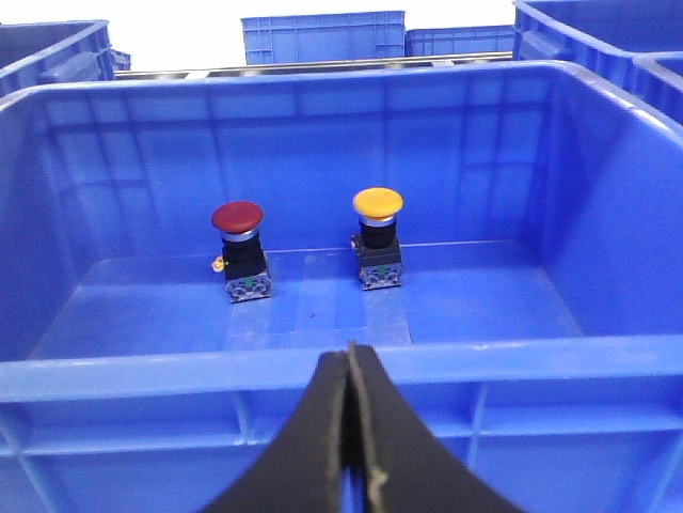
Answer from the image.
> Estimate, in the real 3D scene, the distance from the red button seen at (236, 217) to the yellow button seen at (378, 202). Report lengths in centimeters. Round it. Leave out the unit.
10
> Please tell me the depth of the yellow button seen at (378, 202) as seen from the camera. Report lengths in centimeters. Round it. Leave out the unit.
39
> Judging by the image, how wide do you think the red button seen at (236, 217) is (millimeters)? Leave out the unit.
37
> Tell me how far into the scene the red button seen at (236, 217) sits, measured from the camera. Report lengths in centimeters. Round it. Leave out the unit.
38
